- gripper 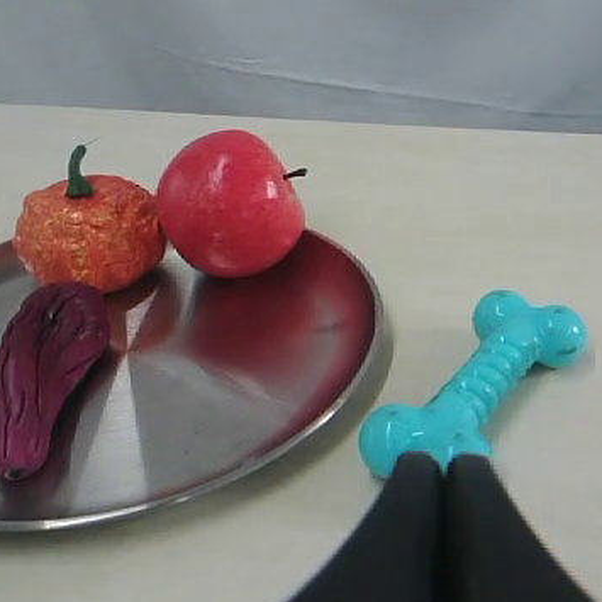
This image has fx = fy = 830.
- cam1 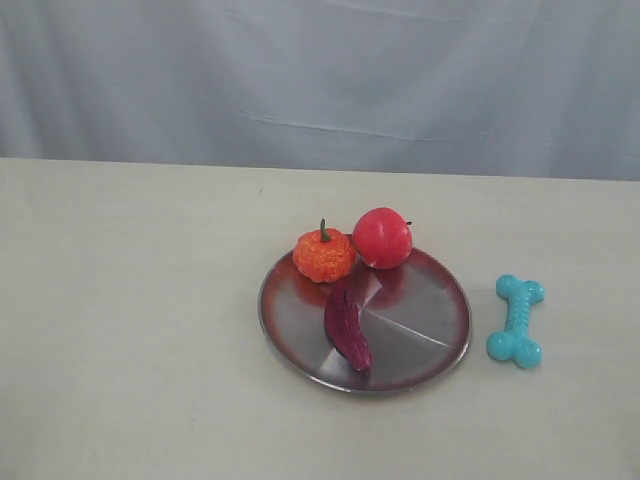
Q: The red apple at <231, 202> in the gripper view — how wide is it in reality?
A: 3 inches wide.
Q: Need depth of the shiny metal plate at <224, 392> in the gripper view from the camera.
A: 16 inches or so.
